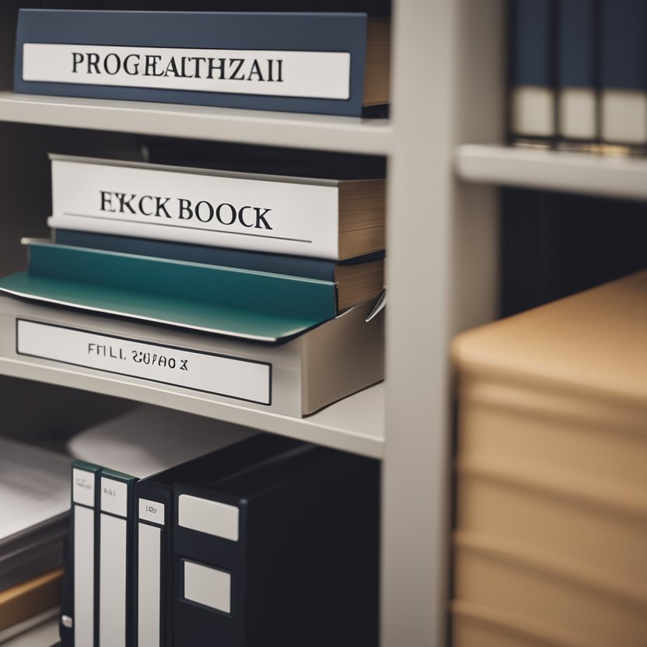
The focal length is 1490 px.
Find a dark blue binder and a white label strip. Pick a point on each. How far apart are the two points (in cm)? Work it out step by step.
Dark blue binder: pixel (198, 38), depth ~ 128.3 cm
White label strip: pixel (192, 68), depth ~ 129.1 cm
Gap in the image plane ~ 2.5 cm
Depth gap = 129.1 - 128.3 = 0.8 cm
Straight-line distance = sqrt(gap in the image plane**2 + depth gap**2) = sqrt(2.5**2 + 0.8**2) = 2.6 cm
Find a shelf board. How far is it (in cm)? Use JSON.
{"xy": [182, 122], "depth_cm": 125.7}
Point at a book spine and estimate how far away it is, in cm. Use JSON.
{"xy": [195, 57], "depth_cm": 128.8}
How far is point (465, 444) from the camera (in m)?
1.166
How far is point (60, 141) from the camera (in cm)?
161.1
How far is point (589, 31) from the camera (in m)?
1.101
